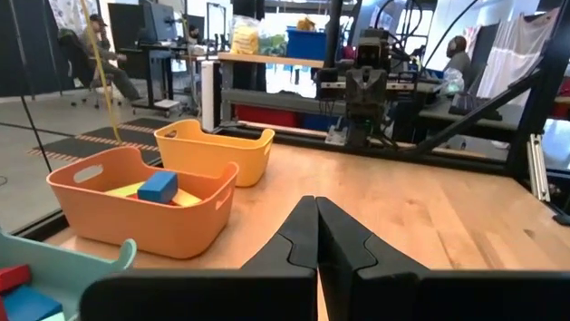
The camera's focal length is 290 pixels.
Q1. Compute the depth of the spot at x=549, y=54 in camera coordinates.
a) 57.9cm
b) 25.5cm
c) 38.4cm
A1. a

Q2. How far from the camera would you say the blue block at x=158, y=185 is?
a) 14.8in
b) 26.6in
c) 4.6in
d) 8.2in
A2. a

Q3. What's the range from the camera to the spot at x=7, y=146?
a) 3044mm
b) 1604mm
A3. a

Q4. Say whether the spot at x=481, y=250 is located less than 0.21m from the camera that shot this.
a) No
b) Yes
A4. a

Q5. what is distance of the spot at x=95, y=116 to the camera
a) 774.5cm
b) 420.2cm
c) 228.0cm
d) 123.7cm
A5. b

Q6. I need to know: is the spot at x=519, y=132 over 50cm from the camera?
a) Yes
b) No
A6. a

